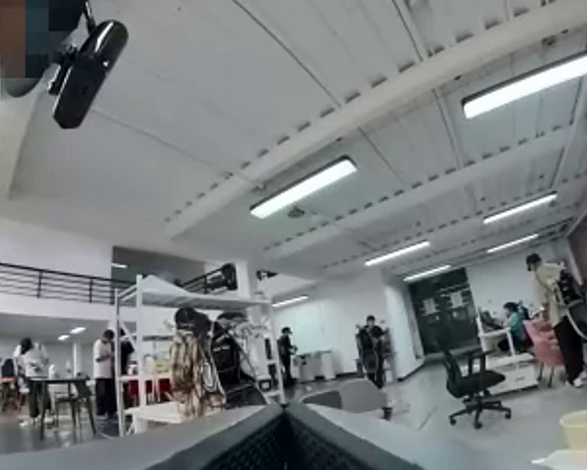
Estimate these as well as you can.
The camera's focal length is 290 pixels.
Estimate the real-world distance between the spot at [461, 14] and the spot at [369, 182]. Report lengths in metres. They're about 2.252 metres apart.
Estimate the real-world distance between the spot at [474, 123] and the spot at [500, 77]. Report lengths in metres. They're about 0.661 metres apart.
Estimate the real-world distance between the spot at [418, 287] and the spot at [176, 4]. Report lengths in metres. They're about 6.004 metres apart.
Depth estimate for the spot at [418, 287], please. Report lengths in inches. About 229.8 inches from the camera.
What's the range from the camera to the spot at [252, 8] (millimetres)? 1570 millimetres or so.
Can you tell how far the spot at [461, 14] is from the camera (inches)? I'd estimate 66.4 inches.
